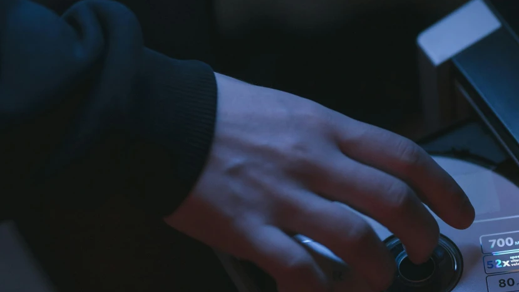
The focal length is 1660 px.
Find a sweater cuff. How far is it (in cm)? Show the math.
Pixel: (173, 127)
Endpoints: (164, 215), (179, 59)
Apparent size = sqrt((179 - 164)^2 + (215 - 59)^2) = 157 px
Physical size: about 6.9 cm
Distance = focal length * physical size / apparent size = 1660 * 6.9 / 157 = 73.0 cm
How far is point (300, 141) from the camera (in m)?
0.735
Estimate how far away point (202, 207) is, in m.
0.733
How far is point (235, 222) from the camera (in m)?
0.730
